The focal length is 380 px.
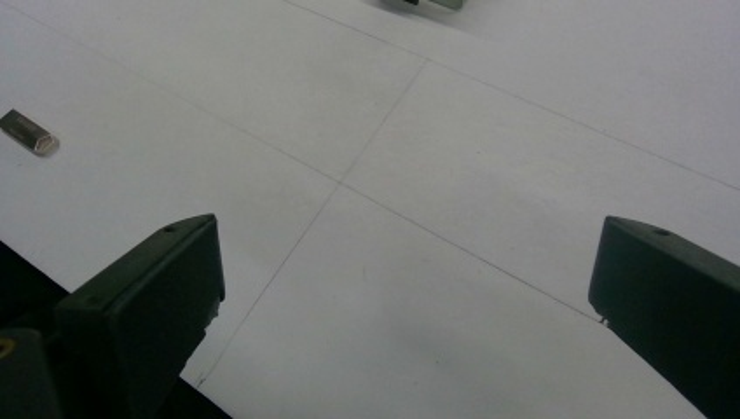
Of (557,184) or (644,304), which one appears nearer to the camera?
(644,304)

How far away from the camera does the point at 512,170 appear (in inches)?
7.50

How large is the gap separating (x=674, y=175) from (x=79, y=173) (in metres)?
0.304

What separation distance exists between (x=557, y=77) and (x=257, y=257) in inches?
7.42

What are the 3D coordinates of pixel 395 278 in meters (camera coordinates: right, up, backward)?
(0.012, -0.031, -0.171)

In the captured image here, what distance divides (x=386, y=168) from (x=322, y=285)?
6.6cm

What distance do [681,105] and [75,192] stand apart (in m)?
0.323

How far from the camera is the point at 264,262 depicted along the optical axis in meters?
0.175

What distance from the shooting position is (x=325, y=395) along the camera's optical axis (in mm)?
153

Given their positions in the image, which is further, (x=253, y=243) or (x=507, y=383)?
(x=253, y=243)

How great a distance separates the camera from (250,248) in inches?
7.02

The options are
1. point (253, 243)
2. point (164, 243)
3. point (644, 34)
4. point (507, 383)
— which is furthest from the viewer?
point (644, 34)

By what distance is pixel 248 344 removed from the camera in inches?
6.36

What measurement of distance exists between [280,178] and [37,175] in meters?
0.129

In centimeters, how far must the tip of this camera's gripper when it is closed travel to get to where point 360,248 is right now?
6.7

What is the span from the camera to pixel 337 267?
17.3 cm

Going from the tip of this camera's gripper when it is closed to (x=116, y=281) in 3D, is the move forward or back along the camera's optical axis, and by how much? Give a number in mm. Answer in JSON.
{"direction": "back", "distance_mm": 51}

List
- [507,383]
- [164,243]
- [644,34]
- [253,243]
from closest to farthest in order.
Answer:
1. [164,243]
2. [507,383]
3. [253,243]
4. [644,34]

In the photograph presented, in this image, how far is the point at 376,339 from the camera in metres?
0.161

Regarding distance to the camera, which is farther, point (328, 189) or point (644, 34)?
point (644, 34)

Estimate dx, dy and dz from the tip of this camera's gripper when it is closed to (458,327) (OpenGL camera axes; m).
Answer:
(0.029, -0.044, -0.050)

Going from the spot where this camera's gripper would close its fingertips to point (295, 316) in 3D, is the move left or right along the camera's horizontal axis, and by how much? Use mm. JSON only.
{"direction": "left", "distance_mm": 41}

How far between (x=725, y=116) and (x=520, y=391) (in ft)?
0.604

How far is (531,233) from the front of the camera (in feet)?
0.583

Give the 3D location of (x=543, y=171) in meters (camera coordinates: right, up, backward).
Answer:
(0.087, 0.019, -0.190)

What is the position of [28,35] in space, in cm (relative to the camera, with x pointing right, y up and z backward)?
(-21.3, 10.8, -23.7)

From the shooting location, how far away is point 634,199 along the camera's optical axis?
7.20 inches
